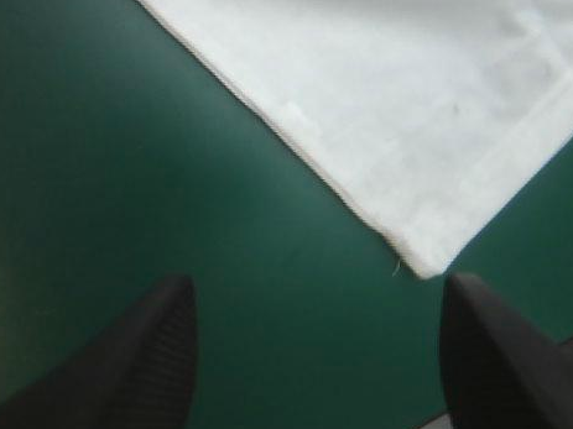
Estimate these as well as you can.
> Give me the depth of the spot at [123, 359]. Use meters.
Looks like 0.089 m.
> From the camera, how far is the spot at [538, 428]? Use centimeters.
The spot at [538, 428] sits about 7.5 cm away.
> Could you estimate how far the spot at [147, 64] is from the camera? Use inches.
The spot at [147, 64] sits about 9.6 in away.
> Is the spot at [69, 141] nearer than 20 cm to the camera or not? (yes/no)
No
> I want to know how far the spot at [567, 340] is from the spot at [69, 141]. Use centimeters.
About 24.2 cm.
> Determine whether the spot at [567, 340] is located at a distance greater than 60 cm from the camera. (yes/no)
No
